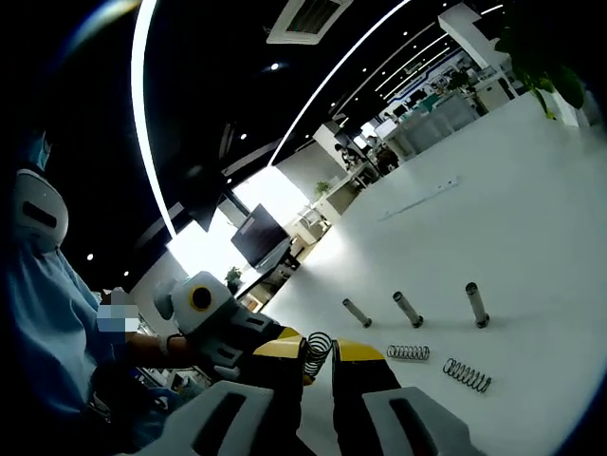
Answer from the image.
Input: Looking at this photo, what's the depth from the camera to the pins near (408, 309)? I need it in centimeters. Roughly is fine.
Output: ~21 cm
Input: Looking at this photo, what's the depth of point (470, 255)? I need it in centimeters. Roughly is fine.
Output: ~22 cm
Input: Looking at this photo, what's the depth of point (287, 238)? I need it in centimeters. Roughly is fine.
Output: ~100 cm
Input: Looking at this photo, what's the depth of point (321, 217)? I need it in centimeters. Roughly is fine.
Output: ~466 cm
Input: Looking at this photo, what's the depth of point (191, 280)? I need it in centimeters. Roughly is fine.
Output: ~18 cm
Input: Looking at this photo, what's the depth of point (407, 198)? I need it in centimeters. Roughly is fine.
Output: ~58 cm
